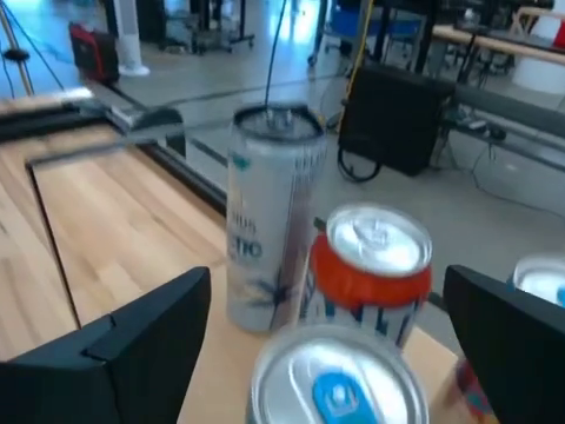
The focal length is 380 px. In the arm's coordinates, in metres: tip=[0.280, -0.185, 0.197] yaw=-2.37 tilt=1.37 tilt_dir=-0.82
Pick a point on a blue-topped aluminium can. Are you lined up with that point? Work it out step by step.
Blue-topped aluminium can: pixel (333, 383)
Spot straight below the gripper: (317, 350)
Offset right in the image ~ 0.004 m
Offset up in the image ~ -0.012 m
Image right, in the arm's axes = (cos(yaw), sin(yaw)) = (cos(-2.37), sin(-2.37)) = (-0.717, -0.697)
Image up, in the arm's axes = (-sin(yaw), cos(yaw)) = (0.697, -0.717)
Move = offset right * image right + offset up * image up = 0.004 * (-0.717, -0.697) + (-0.012) * (0.697, -0.717) = (-0.011, 0.006) m
New position = tip + move = (0.280, -0.185) + (-0.011, 0.006) = (0.269, -0.179) m
Length of the move = sqrt((-0.011)**2 + 0.006**2) = 0.013 m
Lined up (within 0.02 m)? 0.013 < 0.02, so yes
